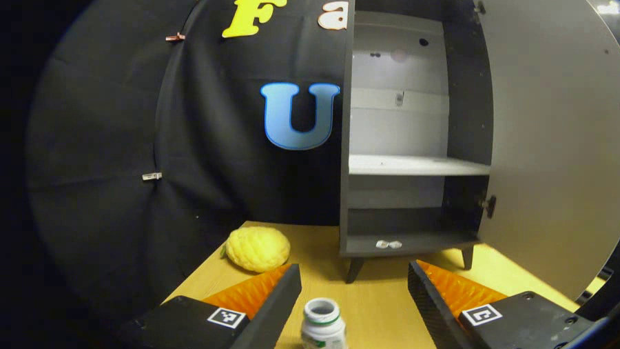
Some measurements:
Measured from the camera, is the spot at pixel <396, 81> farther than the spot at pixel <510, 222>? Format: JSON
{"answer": true}
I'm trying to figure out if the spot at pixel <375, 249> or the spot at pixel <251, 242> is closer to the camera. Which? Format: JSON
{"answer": "spot at pixel <375, 249>"}
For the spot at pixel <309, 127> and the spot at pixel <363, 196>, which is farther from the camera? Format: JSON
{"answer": "spot at pixel <309, 127>"}
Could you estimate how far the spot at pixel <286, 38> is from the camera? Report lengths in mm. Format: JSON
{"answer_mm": 790}
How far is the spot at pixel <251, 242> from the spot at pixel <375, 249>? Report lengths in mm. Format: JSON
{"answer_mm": 315}
